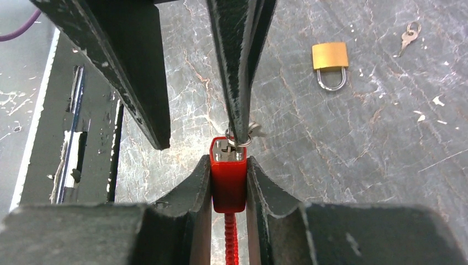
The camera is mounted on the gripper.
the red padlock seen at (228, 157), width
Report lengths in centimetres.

1.7 centimeters.

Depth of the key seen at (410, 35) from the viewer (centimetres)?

26.6 centimeters.

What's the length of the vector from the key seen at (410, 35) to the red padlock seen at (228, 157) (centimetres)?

27.9 centimeters.

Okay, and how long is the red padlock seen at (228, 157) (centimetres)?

3.5 centimeters.

